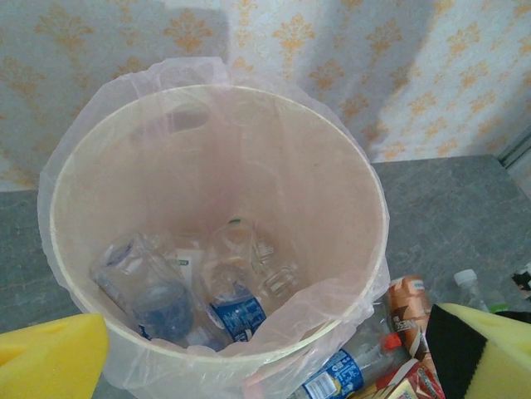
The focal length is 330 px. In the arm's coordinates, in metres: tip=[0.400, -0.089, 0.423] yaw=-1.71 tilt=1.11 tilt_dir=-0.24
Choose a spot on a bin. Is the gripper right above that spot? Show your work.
Bin: pixel (185, 145)
Spot straight below the gripper: (228, 386)
Error right in the image ≈ -0.061 m
Error up in the image ≈ 0.247 m
Image right, in the arm's axes = (cos(yaw), sin(yaw)) = (cos(-1.71), sin(-1.71)) = (-0.139, -0.990)
Image up, in the arm's axes = (-sin(yaw), cos(yaw)) = (0.990, -0.139)
Move = error right * image right + error up * image up = -0.061 * (-0.139, -0.990) + 0.247 * (0.990, -0.139) = (0.253, 0.026) m
Target = tip + move = (0.400, -0.089) + (0.253, 0.026) = (0.653, -0.063) m
Length of the move = sqrt(0.253^2 + 0.026^2) = 0.254 m
Lined up (within 0.02 m)? 0.254 >= 0.02, so no
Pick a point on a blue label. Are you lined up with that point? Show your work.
Blue label: pixel (242, 317)
Spot straight below the gripper: (228, 386)
Error right in the image ≈ 0.023 m
Error up in the image ≈ 0.089 m
Image right, in the arm's axes = (cos(yaw), sin(yaw)) = (cos(-1.71), sin(-1.71)) = (-0.139, -0.990)
Image up, in the arm's axes = (-sin(yaw), cos(yaw)) = (0.990, -0.139)
Move = error right * image right + error up * image up = 0.023 * (-0.139, -0.990) + 0.089 * (0.990, -0.139) = (0.085, -0.035) m
Target = tip + move = (0.400, -0.089) + (0.085, -0.035) = (0.485, -0.124) m
Length of the move = sqrt(0.085^2 + (-0.035)^2) = 0.092 m
Lined up (within 0.02 m)? 0.092 >= 0.02, so no
